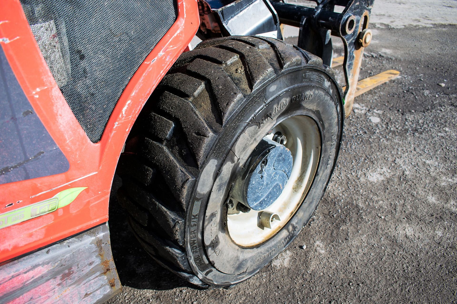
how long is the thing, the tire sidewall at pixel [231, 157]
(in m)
around 0.70 metres

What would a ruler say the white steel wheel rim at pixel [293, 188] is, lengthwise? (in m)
around 0.51 metres

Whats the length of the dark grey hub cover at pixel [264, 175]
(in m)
around 0.22 metres

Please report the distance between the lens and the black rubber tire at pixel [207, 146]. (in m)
around 1.15 metres

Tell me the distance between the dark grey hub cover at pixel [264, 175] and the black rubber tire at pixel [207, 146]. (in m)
around 0.33 metres

